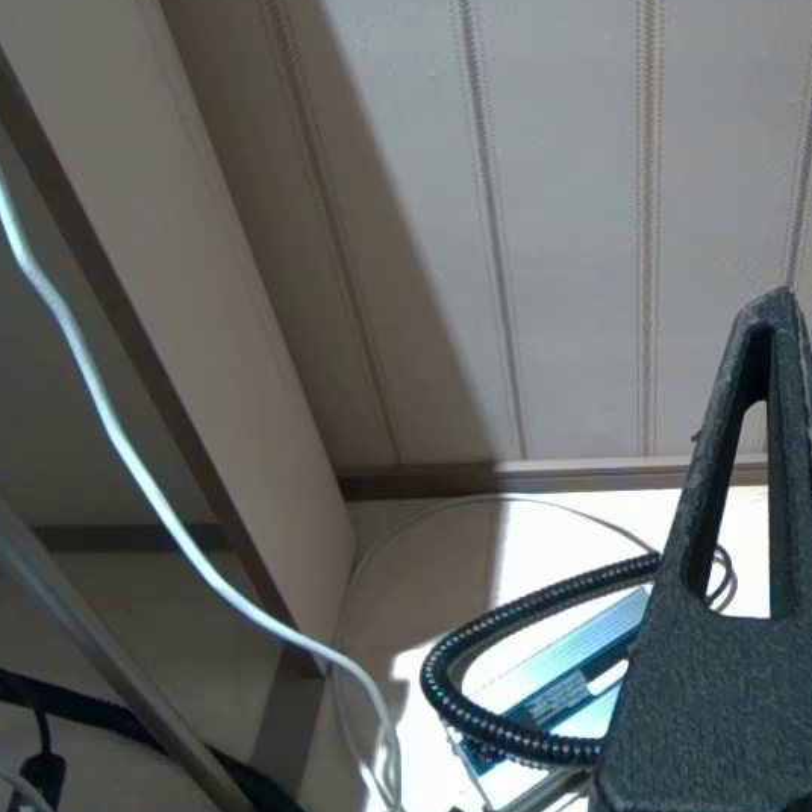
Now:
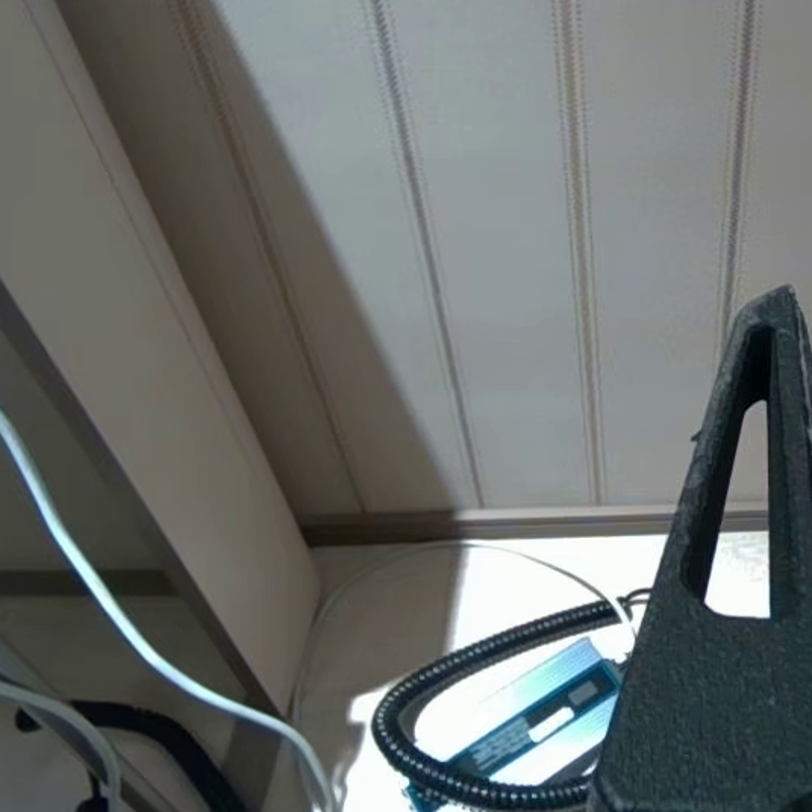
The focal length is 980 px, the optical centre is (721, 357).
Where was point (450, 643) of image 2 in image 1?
[495, 598]
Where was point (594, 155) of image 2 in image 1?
[671, 62]
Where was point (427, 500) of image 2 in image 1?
[469, 451]
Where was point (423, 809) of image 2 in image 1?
[478, 766]
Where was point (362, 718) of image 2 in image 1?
[407, 675]
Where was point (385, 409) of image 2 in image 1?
[430, 349]
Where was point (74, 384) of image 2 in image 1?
[128, 286]
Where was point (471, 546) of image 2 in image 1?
[512, 499]
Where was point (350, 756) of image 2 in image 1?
[393, 715]
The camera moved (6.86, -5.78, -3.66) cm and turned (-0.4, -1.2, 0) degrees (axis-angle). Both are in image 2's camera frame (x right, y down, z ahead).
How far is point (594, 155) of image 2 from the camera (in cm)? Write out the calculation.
Match in image 1: (671, 62)
Lens distortion: small
With the camera's turn undone = (671, 62) rotated by (0.4, 1.2, 0) degrees = (691, 55)
Parallax in y = 55 - 155 = -100 px
Pixels from centre = 55 - 357 = -302 px
Depth = (focal length * move down - pixels from centre * move ahead) / parallax = (980 * (-5.78) - (-302) * (-3.66)) / (-100) = (-5664.4 - 1105.32) / (-100) = -6769.72 / (-100) = 67.7 cm
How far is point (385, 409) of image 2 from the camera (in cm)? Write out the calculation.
Match in image 1: (430, 349)
Lens distortion: small
With the camera's turn undone = (430, 349) rotated by (0.4, 1.2, 0) degrees = (452, 342)
Parallax in x = 452 - 385 = 67 px
Pixels from centre = 452 - 721 = -269 px
Depth = (focal length * move right - pixels from centre * move ahead) / parallax = (980 * 6.86 - (-269) * (-3.66)) / 67 = (6722.8 - 984.54) / 67 = 5738.26 / 67 = 85.6 cm
